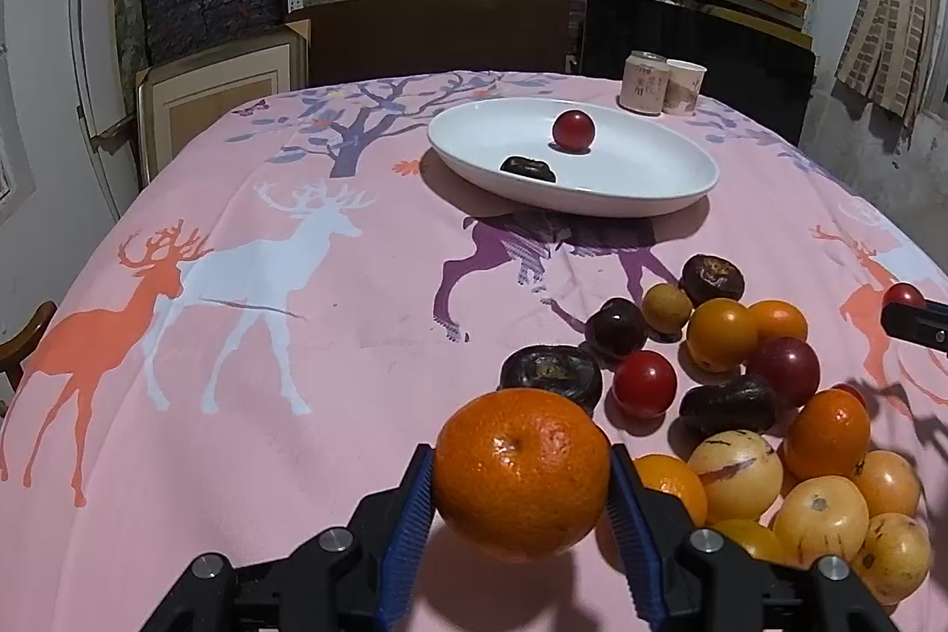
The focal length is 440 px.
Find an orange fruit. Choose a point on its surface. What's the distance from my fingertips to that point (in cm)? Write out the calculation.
Where the fingertips would meet: pixel (518, 462), depth ≈ 13.1 cm
Orange fruit: pixel (519, 459), depth ≈ 10.0 cm
Ahead = object depth - fingertip depth = 10.0 - 13.1 = -3.1 cm
Right of the fingertips ≈ 0.0 cm
Down from the fingertips ≈ -0.9 cm
Total distance = √(ahead² + right² + down²) = √((-3.1)² + 0.0² + (-0.9)²) = 3.2 cm
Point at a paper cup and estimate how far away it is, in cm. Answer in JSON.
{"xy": [688, 75], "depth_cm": 52.8}
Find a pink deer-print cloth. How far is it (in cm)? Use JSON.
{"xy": [347, 293], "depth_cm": 23.6}
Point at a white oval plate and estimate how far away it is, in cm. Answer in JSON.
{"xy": [640, 169], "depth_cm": 38.5}
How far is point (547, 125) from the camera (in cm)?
43.2
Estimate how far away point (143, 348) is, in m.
0.188
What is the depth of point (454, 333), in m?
0.221
